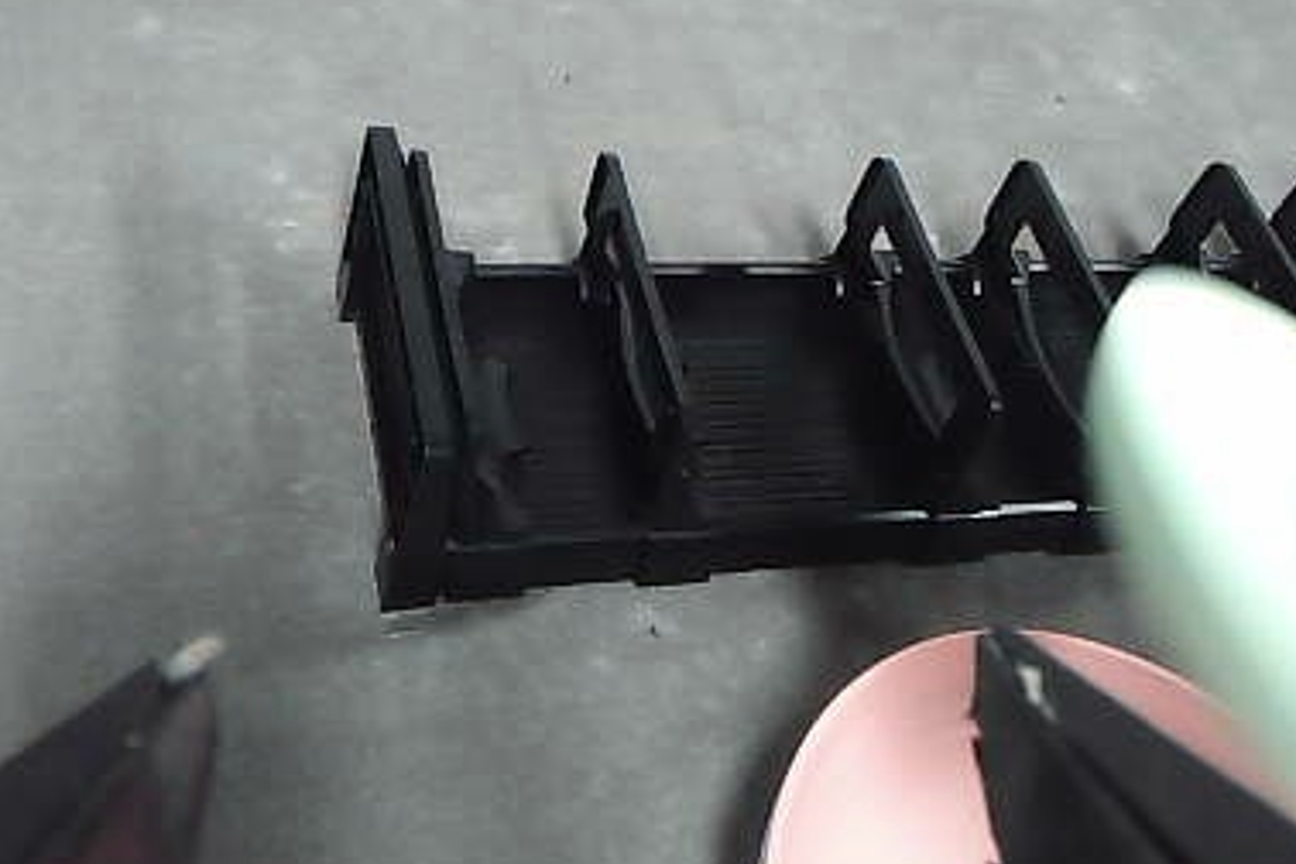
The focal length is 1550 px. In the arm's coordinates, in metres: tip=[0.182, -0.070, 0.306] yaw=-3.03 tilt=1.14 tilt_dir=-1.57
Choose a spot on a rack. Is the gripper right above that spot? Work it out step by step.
Rack: pixel (848, 378)
Going straight down, the gripper lands: below the image
Gap right in the image: about 0.146 m
Gap up in the image: about 0.287 m
Image right, in the arm's axes = (cos(yaw), sin(yaw)) = (cos(-3.03), sin(-3.03)) = (-0.994, -0.111)
Image up, in the arm's axes = (-sin(yaw), cos(yaw)) = (0.111, -0.994)
Move = gap right * image right + gap up * image up = 0.146 * (-0.994, -0.111) + 0.287 * (0.111, -0.994) = (-0.113, -0.301) m
Target = tip + move = (0.182, -0.070) + (-0.113, -0.301) = (0.069, -0.371) m
Length of the move = sqrt((-0.113)^2 + (-0.301)^2) = 0.322 m
Lined up (within 0.02 m)? 0.322 >= 0.02, so no
